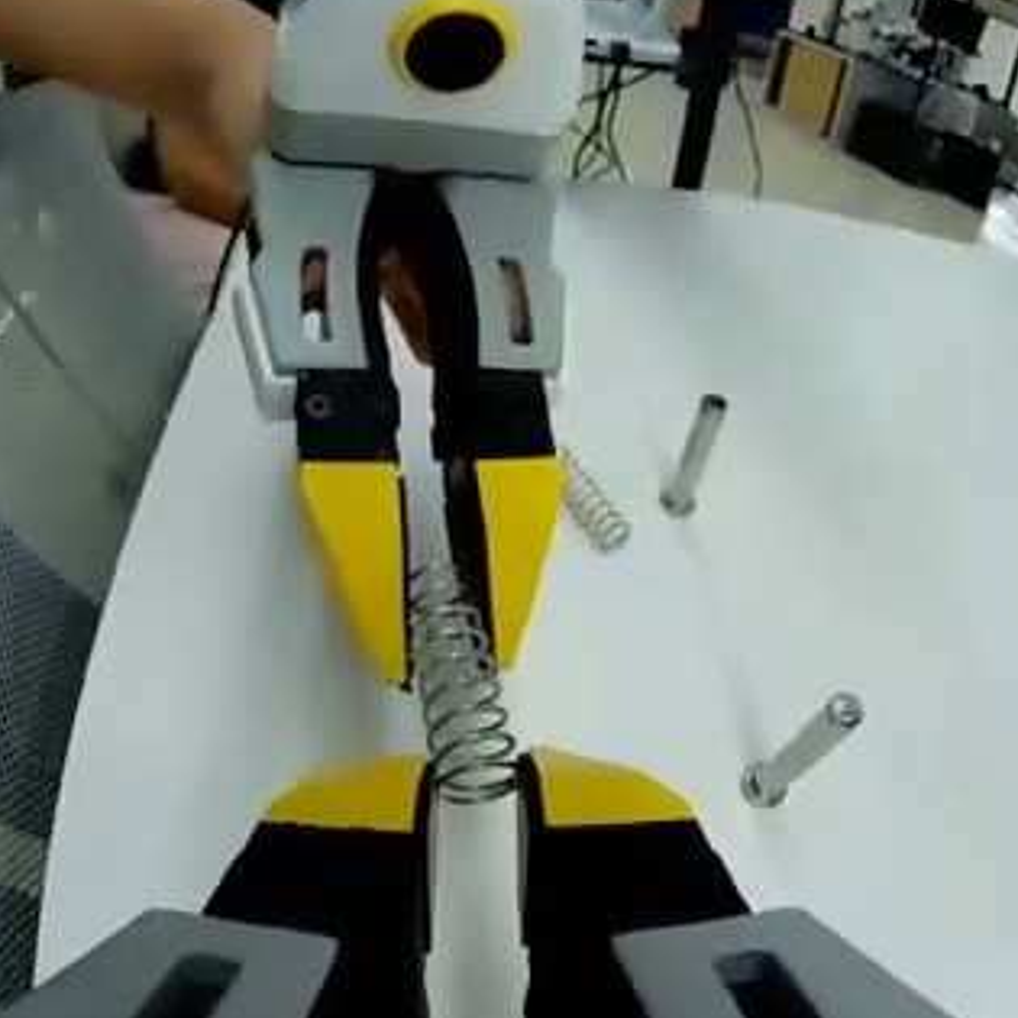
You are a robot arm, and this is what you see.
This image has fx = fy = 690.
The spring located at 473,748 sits 12 centimeters from the camera.
